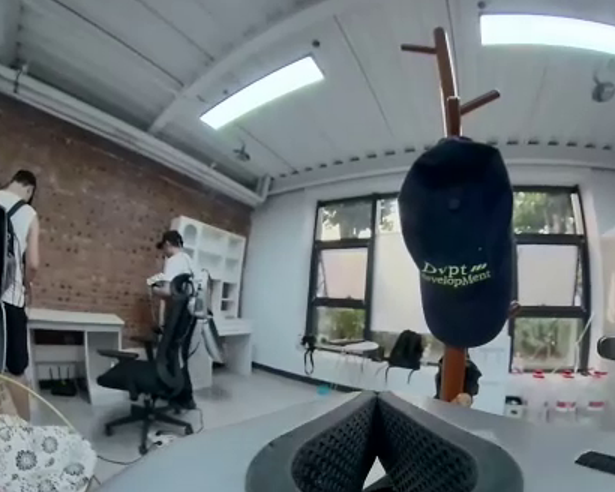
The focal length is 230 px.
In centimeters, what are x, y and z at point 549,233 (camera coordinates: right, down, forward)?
(258.2, -25.5, 160.3)

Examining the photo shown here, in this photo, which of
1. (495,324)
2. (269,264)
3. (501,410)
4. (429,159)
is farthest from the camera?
(269,264)

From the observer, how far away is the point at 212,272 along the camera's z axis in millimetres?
2971

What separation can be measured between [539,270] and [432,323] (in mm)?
2619

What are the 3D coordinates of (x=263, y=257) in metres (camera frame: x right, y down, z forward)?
(-0.669, 0.162, 3.518)

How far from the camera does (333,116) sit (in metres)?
2.158

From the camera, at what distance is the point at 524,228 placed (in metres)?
1.793

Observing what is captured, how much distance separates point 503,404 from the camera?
113.1cm

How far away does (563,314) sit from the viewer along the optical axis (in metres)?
1.324

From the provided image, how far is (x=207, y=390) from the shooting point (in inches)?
84.02

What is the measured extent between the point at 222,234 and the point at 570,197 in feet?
14.452

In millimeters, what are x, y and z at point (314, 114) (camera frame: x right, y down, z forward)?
(16, -1308, 2188)

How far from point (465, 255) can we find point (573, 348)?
2.887 meters

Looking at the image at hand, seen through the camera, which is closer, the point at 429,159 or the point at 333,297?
the point at 429,159

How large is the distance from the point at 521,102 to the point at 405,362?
2.795 metres

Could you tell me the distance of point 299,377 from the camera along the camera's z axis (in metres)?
2.645

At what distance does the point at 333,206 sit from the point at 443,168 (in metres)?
3.128

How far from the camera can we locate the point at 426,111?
180.6 centimetres

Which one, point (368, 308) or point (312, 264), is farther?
point (312, 264)

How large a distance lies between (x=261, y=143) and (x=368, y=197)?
1519 millimetres

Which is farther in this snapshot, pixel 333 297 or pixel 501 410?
pixel 333 297

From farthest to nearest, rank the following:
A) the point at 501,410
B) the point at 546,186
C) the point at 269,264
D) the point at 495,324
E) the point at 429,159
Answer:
the point at 269,264, the point at 546,186, the point at 501,410, the point at 429,159, the point at 495,324

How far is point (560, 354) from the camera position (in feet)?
4.067
